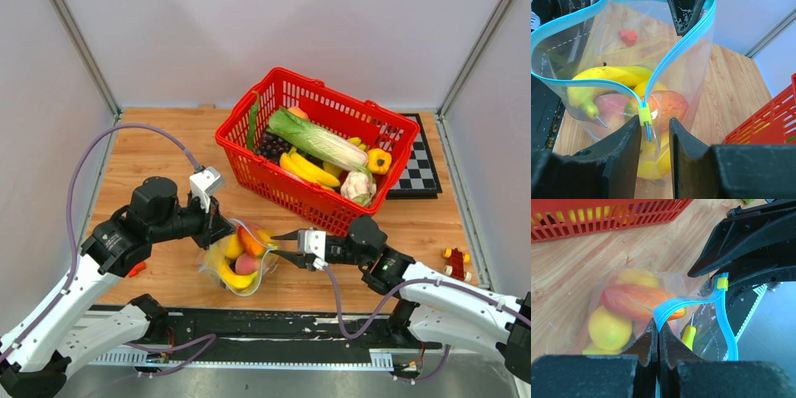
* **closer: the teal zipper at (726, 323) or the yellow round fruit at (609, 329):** The teal zipper
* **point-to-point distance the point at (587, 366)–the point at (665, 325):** 9.2 centimetres
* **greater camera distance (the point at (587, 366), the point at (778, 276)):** The point at (778, 276)
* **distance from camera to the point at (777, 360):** 49.5 centimetres
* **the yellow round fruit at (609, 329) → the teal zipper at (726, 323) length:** 15.1 centimetres
